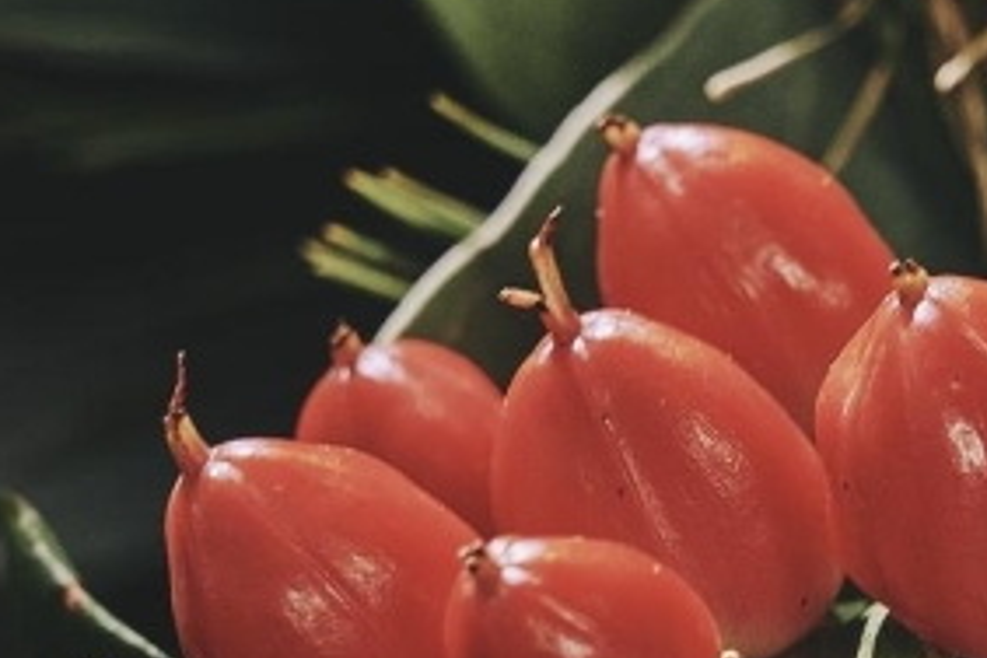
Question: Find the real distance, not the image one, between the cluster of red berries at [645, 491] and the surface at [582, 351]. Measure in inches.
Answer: About 0.2 inches

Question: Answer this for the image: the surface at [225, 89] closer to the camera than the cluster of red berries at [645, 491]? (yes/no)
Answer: No

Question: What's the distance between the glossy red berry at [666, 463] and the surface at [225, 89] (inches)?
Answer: About 3.6 inches

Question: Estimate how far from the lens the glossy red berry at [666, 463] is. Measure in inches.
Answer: About 6.3 inches

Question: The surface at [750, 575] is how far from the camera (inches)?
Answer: About 6.4 inches

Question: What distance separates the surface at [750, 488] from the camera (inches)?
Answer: About 6.3 inches

